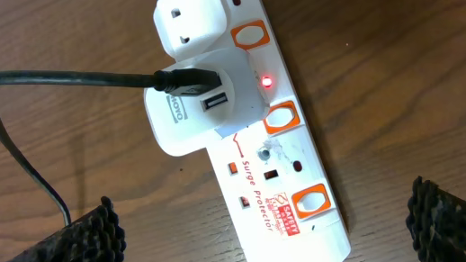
From the jaws, how far left or right is the white adapter at (210, 17) in centimeters?
Left 2.8cm
Going 7cm along the direction the fingers point: short of the white adapter at (210, 17) still? (yes/no)
Yes
Should the arm shift up or down, in the image from its camera, to be aimed at the white adapter at (210, 17)?
Up
